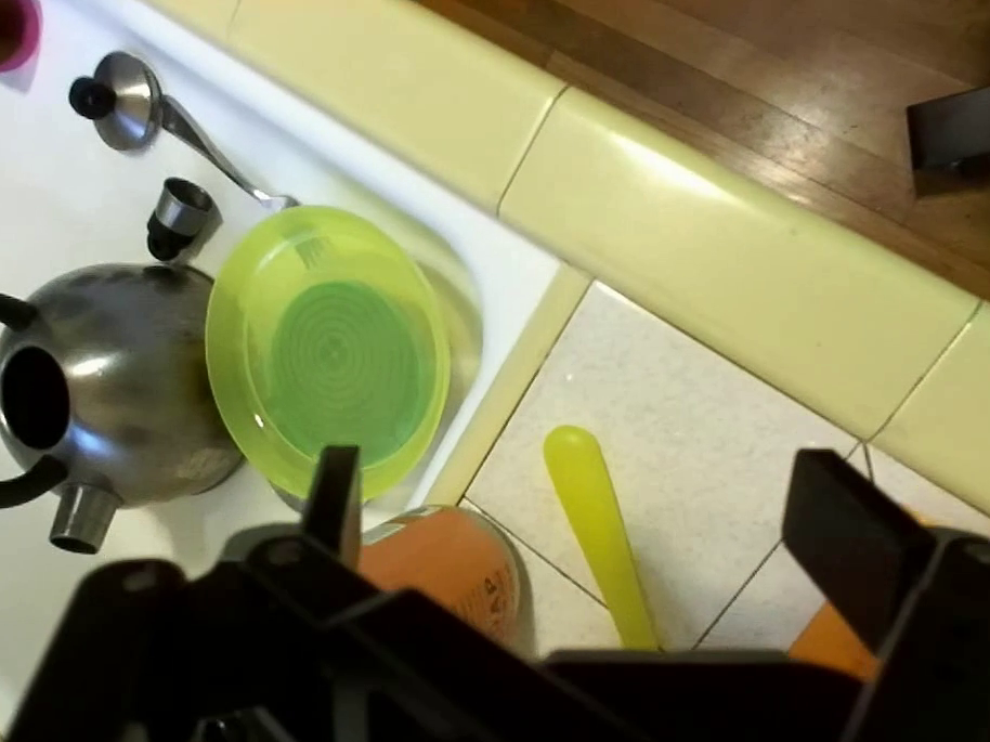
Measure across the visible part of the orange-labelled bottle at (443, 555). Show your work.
Actual size ≈ 7.0 cm
Endpoints: (380, 525), (532, 598)
Apparent size = sqrt((532 - 380)^2 + (598 - 525)^2) = 169 px
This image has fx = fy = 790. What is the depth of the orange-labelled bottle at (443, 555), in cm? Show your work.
Distance = focal length * actual size / apparent size = 790 * 7.0 / 169 = 32.7 cm
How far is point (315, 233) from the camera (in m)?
0.498
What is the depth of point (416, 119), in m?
0.325
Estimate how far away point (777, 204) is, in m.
0.264
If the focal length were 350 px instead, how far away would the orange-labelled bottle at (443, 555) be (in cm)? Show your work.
Distance = focal length * actual size / apparent size = 350 * 7.0 / 169 = 14.5 cm
